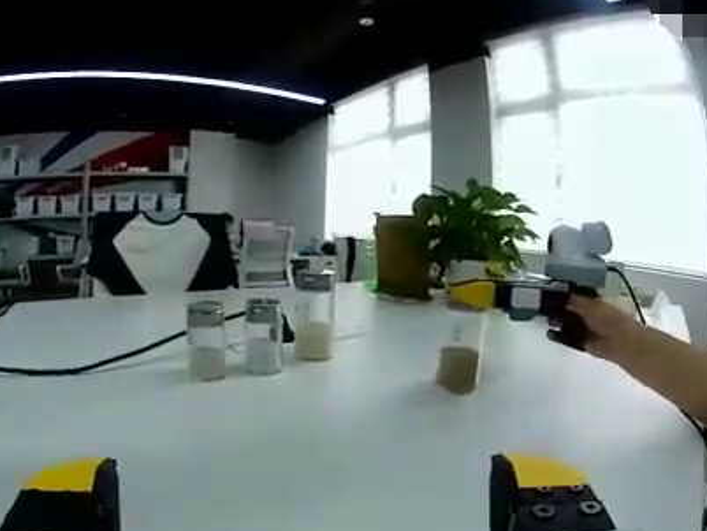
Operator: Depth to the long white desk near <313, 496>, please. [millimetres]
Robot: 214 mm
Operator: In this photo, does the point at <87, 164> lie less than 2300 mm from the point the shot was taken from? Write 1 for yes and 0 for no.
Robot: 0
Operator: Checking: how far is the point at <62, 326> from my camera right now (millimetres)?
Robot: 549 mm
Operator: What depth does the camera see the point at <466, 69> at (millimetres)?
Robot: 2816 mm
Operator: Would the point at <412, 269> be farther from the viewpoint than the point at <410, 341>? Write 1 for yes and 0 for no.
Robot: 1
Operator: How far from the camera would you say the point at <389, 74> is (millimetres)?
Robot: 3506 mm
